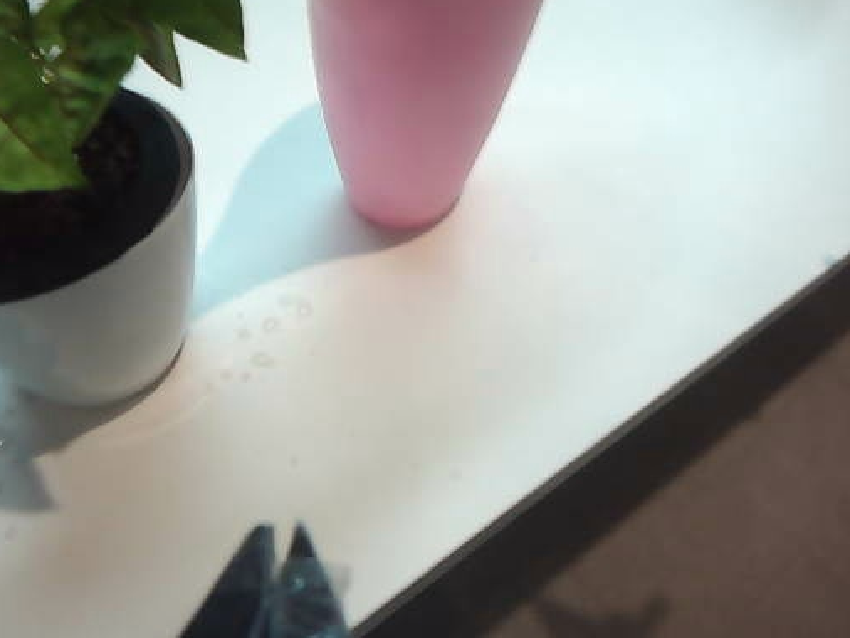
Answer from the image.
[INFO] axial distance tip to the can at (434, 32): 28 centimeters
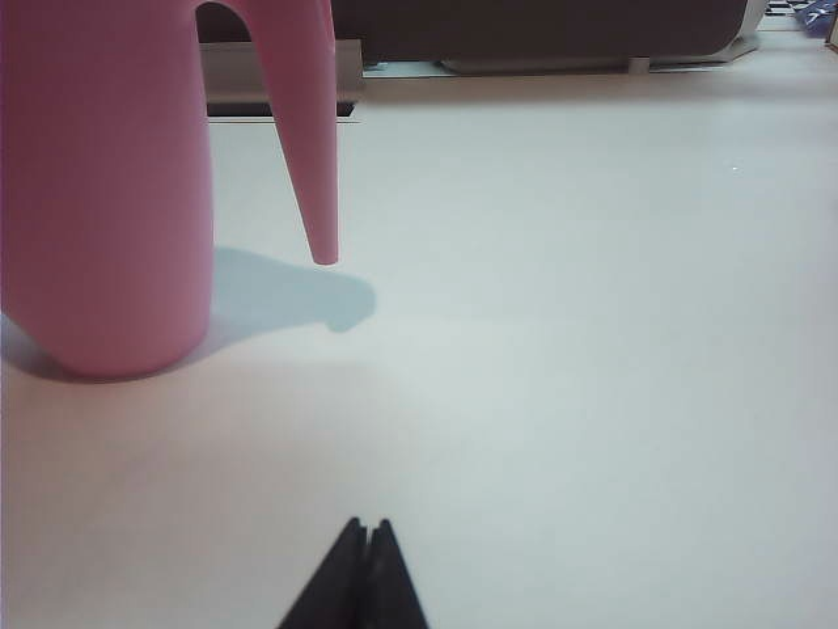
[INFO] axial distance tip to the watering can at (106, 197): 17 centimeters
